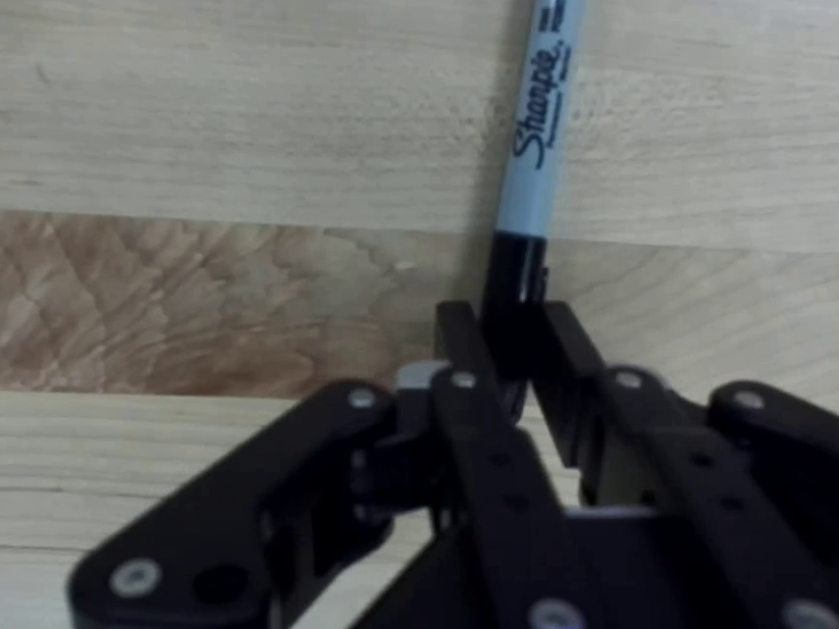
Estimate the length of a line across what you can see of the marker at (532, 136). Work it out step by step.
Actual size ~ 1.2 cm
Edges: (514, 133), (563, 141)
Size in the image = sqrt((563 - 514)**2 + (141 - 133)**2) = 50 px
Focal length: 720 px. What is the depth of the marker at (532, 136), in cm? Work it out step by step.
Depth = focal length * actual size / size in the image = 720 * 1.2 / 50 = 17.3 cm
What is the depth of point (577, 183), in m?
0.178
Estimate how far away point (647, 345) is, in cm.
18.5
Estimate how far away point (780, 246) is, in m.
0.186
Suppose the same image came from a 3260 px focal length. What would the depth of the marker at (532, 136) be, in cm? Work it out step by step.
Depth = focal length * actual size / size in the image = 3260 * 1.2 / 50 = 78.2 cm
